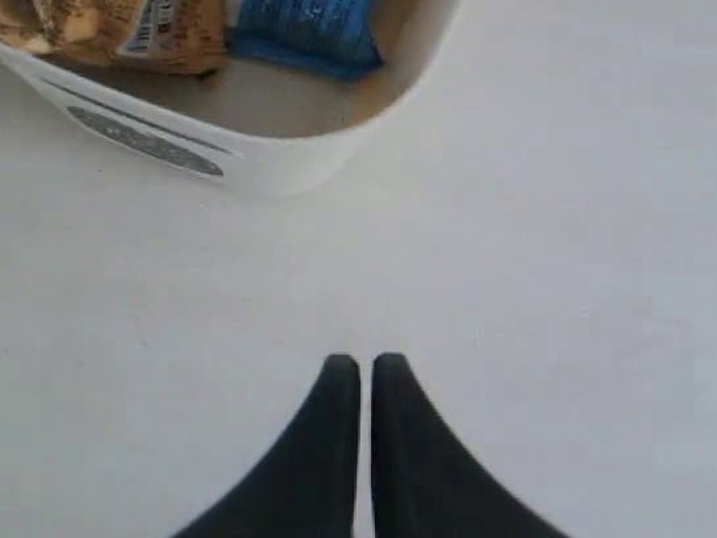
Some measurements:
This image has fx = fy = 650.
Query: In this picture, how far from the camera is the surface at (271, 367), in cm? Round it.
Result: It's 33 centimetres away.
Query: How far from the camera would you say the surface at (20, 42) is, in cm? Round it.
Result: The surface at (20, 42) sits about 19 centimetres away.
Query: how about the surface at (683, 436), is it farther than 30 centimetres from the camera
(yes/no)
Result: yes
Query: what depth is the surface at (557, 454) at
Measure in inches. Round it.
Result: Estimated at 14 inches.
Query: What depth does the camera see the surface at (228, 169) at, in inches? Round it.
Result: The camera is 11 inches from the surface at (228, 169).
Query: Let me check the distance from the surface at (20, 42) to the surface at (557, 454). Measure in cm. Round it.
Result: 30 centimetres
